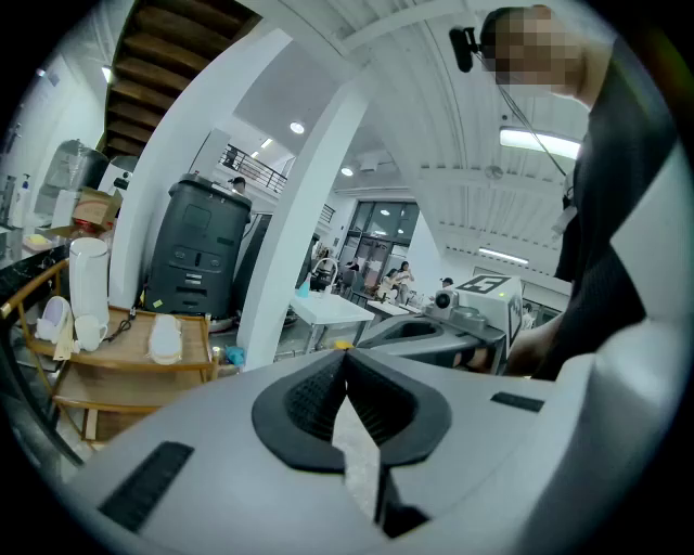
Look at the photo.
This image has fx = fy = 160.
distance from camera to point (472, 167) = 1.64 metres
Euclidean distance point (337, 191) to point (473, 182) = 6.30 metres
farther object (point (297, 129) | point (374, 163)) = point (374, 163)
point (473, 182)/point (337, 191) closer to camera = point (473, 182)
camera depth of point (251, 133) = 4.04 metres
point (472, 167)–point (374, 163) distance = 4.18 metres
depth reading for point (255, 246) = 1.31 metres
